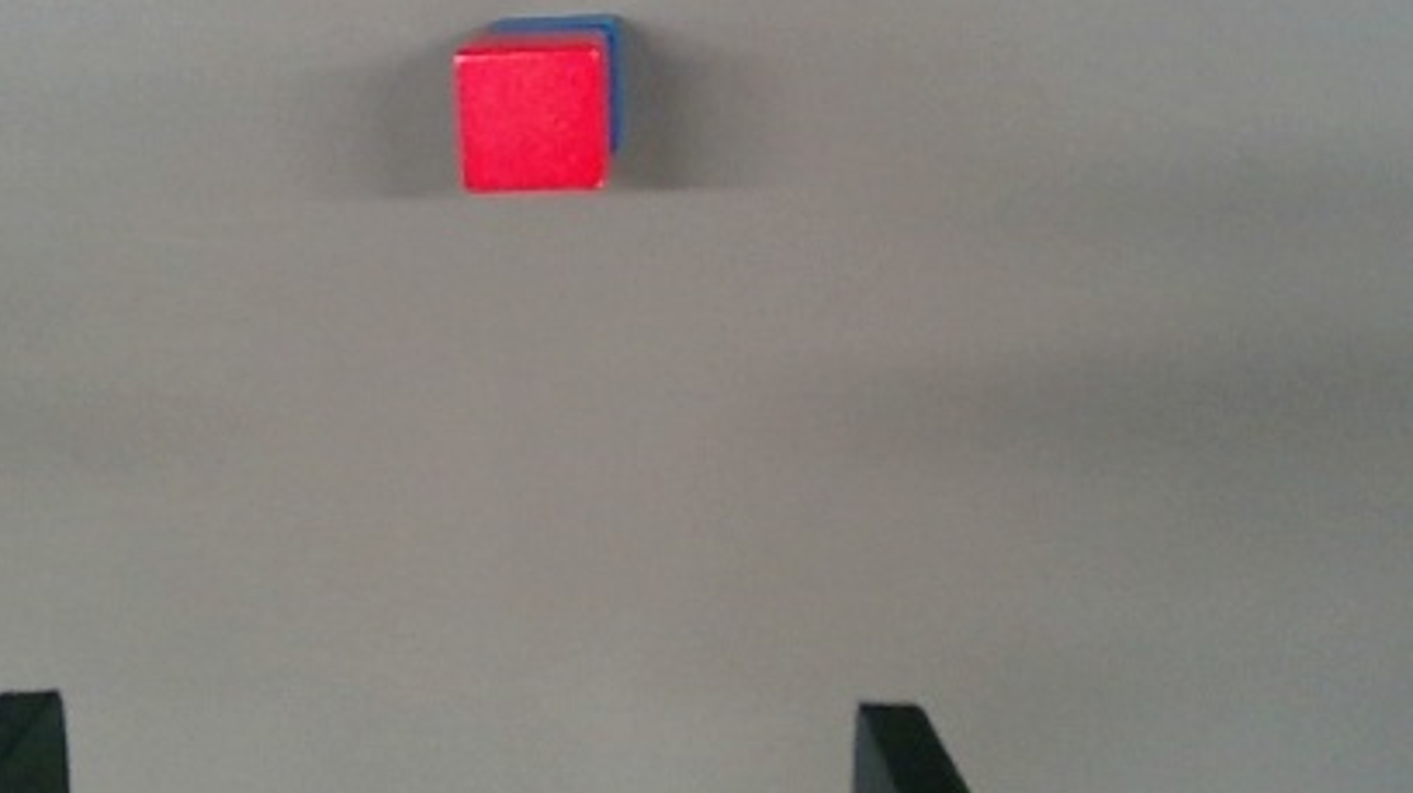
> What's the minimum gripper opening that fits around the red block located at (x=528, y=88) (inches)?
Looks like 1.9 in.
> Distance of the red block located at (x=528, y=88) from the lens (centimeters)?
Around 44.1 cm.
